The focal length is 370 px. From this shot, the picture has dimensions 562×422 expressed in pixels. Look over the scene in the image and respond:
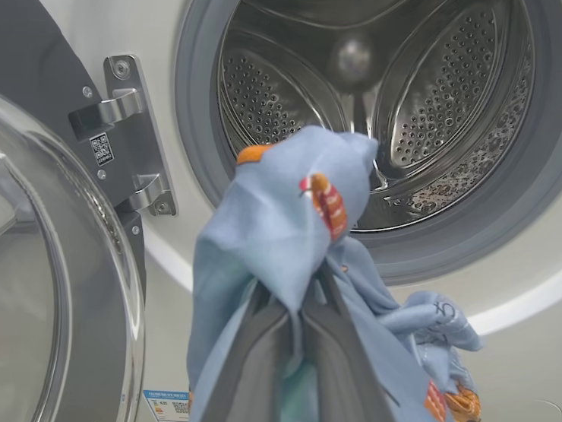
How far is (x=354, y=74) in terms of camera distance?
0.541 metres

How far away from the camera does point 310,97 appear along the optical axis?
0.562 meters

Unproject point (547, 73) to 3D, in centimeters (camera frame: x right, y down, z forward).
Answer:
(20.2, -10.5, 27.5)

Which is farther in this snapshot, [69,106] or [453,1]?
[453,1]

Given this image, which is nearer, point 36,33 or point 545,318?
point 36,33

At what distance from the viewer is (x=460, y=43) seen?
508 millimetres

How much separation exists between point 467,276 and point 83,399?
0.327 metres

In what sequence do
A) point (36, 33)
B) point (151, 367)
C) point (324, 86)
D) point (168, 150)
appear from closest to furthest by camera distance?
point (36, 33)
point (168, 150)
point (151, 367)
point (324, 86)

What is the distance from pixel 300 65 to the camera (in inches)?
21.37

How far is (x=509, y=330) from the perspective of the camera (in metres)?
0.357

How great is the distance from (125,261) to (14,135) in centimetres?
7.2

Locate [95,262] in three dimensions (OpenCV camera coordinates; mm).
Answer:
(-95, 27, 190)

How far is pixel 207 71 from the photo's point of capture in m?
0.279

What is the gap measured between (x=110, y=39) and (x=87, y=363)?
221 millimetres

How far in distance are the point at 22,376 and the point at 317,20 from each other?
1.648ft

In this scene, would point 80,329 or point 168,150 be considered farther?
point 168,150

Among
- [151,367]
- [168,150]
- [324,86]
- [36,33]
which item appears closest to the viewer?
[36,33]

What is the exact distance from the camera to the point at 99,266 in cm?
19.0

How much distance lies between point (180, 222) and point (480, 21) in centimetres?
46.9

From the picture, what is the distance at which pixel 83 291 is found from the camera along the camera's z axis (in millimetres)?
203

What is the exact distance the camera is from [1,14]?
0.182 meters

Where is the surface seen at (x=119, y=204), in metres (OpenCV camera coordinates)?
(-0.129, -0.004, 0.296)

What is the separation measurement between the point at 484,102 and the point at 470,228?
0.293 metres
